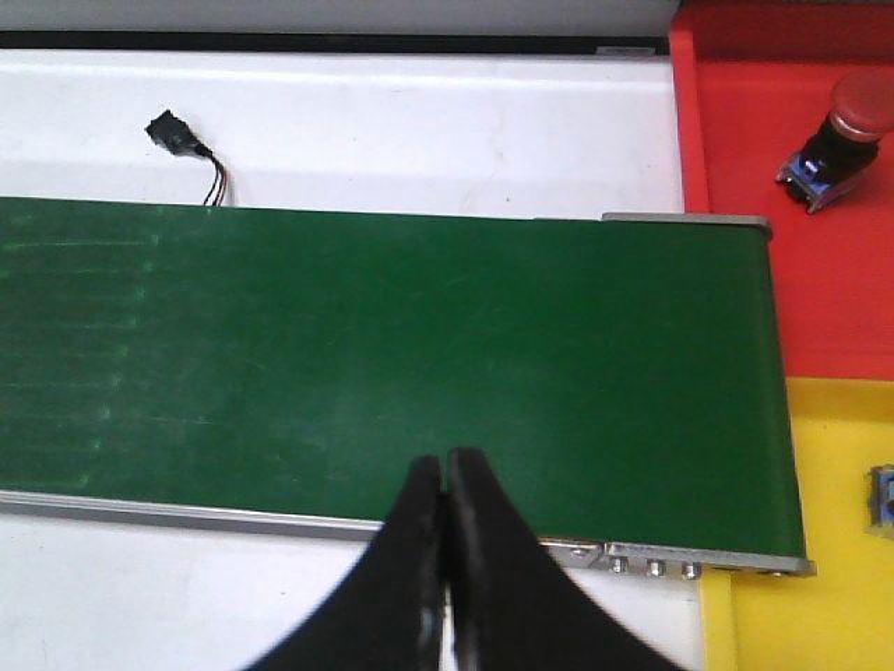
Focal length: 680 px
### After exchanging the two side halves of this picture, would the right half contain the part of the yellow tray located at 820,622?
no

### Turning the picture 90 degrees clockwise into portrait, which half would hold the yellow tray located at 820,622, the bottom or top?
bottom

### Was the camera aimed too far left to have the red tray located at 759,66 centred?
yes

